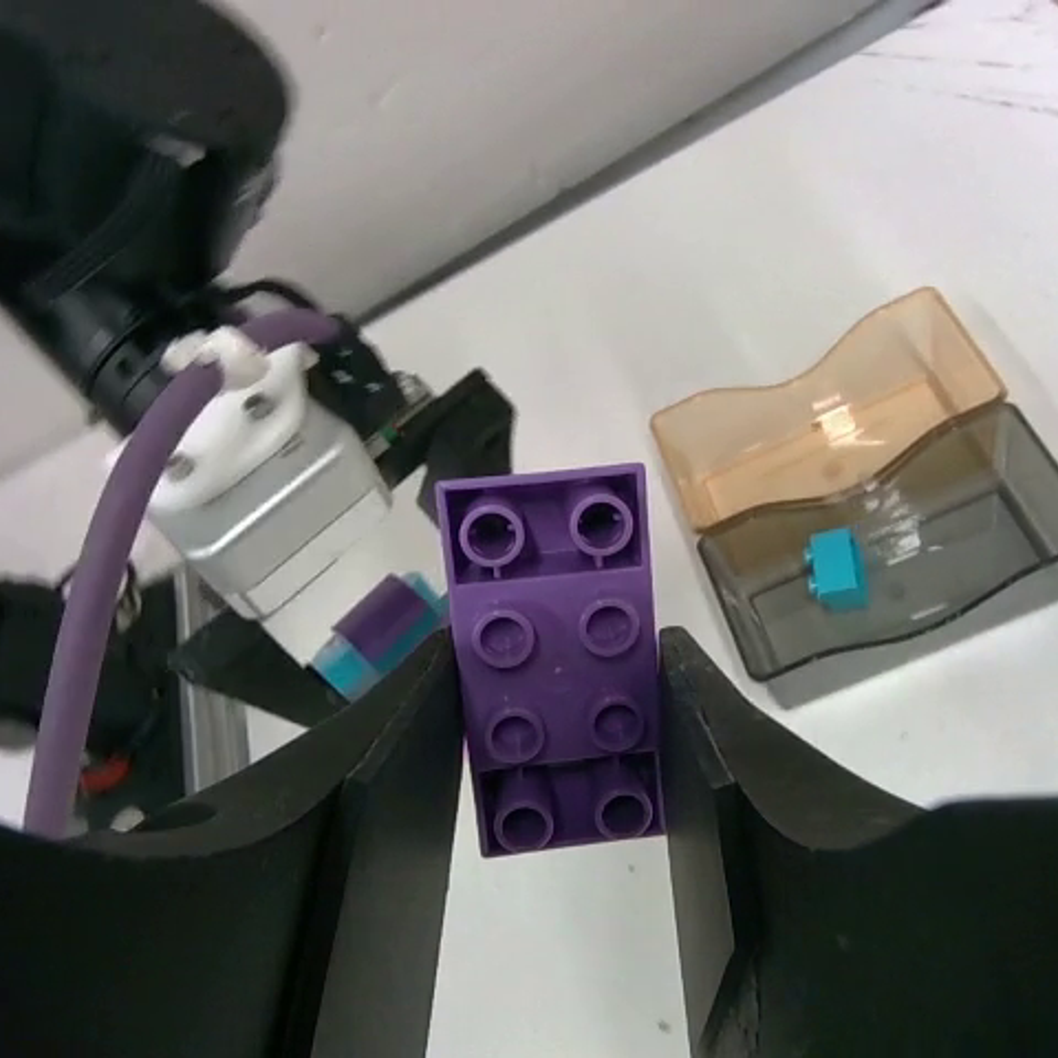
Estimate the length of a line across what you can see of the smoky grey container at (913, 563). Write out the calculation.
True size ≈ 8.7 cm
Opposite edges: (873, 477), (943, 644)
Size in the image = √((943 - 873)² + (644 - 477)²) = 181 px
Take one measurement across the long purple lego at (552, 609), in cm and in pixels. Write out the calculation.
True size ≈ 6.1 cm
Opposite edges: (540, 474), (575, 845)
Size in the image = √((575 - 540)² + (845 - 474)²) = 373 px
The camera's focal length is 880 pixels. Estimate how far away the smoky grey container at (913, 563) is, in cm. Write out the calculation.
Depth = focal length × true size / size in the image = 880 × 8.7 / 181 = 42.3 cm
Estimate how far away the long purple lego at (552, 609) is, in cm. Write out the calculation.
Depth = focal length × true size / size in the image = 880 × 6.1 / 373 = 14.4 cm
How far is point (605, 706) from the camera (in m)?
0.134
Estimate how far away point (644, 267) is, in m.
0.605
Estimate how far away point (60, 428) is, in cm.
76.7
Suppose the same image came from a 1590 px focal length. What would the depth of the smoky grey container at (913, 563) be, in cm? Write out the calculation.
Depth = focal length × true size / size in the image = 1590 × 8.7 / 181 = 76.4 cm
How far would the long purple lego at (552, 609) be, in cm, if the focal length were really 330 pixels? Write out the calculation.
Depth = focal length × true size / size in the image = 330 × 6.1 / 373 = 5.4 cm
